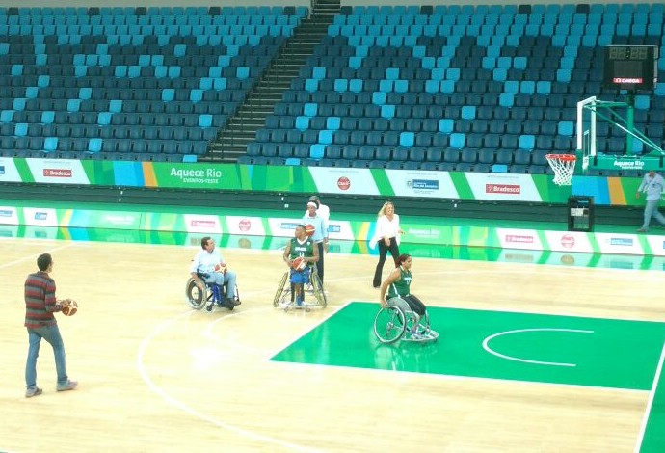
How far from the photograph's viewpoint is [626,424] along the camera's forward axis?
12.8 metres

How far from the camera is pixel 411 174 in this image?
2927 cm

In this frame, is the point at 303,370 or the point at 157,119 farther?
the point at 157,119

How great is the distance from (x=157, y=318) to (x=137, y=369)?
332 centimetres

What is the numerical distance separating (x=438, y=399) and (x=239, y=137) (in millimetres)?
20411

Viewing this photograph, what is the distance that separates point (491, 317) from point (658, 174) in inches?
396

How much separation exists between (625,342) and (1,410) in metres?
9.48

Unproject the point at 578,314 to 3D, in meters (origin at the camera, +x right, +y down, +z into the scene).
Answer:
(4.32, 1.55, 18.84)

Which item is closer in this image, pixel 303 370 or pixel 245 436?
pixel 245 436

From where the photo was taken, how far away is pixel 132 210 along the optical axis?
30797 millimetres

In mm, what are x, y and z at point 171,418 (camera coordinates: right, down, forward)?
(-1925, 2293, 12820)

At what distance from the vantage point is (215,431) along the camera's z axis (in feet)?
40.6

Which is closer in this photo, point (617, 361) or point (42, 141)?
point (617, 361)

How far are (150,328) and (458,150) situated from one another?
14.6m

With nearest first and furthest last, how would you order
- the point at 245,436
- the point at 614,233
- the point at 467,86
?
1. the point at 245,436
2. the point at 614,233
3. the point at 467,86

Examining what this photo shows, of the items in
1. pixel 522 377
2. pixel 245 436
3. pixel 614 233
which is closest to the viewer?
pixel 245 436

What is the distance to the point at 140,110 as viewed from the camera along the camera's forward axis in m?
34.5

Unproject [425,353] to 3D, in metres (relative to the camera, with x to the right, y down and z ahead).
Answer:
(1.40, 1.90, 16.12)

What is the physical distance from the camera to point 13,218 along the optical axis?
29953 millimetres

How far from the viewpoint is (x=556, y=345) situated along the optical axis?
54.7ft

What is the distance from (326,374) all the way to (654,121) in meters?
17.5

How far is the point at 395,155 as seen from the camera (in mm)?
30406

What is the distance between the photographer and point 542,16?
110 feet
